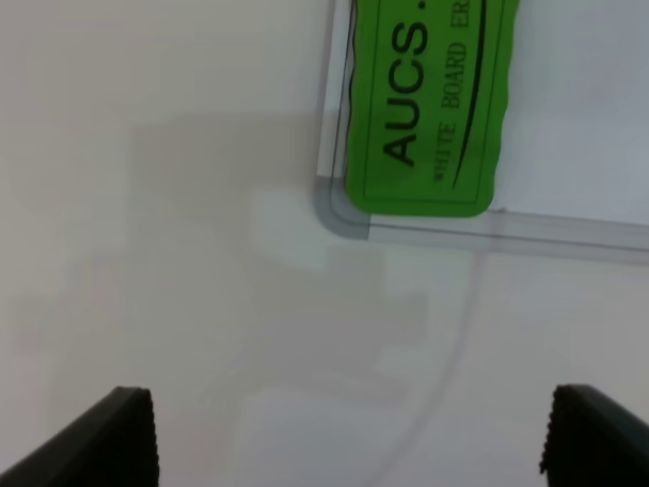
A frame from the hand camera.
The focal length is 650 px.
The estimated depth of the point at (469, 439) from the camera is 34.0cm.
The estimated depth of the point at (258, 12) from the camera is 27.9cm.
The estimated depth of the point at (417, 206) from the camera is 28.4cm.
The estimated depth of the point at (638, 72) from the camera is 28.3cm.
The estimated depth of the point at (194, 459) from the camera is 34.7cm.
The estimated depth of the point at (173, 350) from the camera is 32.6cm.
The camera depth at the point at (199, 62) is 28.4cm.
The vector from the point at (194, 459) to the point at (469, 439) has a length of 14.5cm.
